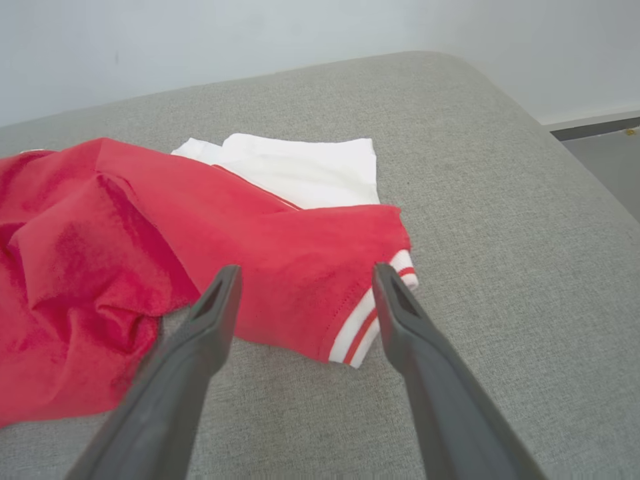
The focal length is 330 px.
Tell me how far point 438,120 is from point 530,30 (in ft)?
1.512

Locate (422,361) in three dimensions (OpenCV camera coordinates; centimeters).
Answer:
(2.4, 2.8, 7.4)

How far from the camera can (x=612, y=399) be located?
176 mm

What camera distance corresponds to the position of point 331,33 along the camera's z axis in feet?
1.774

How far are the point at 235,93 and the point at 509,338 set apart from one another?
1.167 feet

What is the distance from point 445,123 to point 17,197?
37.2cm

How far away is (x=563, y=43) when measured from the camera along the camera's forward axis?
0.632m

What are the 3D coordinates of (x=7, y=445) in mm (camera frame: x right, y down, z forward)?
(-175, 114, 165)

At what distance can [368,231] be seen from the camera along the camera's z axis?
16.8cm

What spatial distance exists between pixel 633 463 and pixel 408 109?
31.9cm

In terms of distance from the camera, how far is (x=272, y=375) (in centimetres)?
18.5

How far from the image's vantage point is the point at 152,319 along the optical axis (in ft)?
0.633

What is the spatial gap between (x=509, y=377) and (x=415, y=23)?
572mm

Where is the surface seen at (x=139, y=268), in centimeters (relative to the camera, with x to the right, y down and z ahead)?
(-10.5, 1.6, 19.0)

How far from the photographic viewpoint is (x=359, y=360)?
0.160m

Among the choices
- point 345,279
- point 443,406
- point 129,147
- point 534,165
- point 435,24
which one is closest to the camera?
point 443,406

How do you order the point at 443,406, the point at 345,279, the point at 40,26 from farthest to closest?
the point at 40,26
the point at 345,279
the point at 443,406

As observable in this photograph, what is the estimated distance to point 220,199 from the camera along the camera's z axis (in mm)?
194

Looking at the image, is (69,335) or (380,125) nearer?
(69,335)

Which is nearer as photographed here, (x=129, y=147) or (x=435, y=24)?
(x=129, y=147)

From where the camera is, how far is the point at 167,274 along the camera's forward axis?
0.195 meters

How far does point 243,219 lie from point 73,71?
20.43 inches

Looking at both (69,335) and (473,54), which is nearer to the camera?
(69,335)
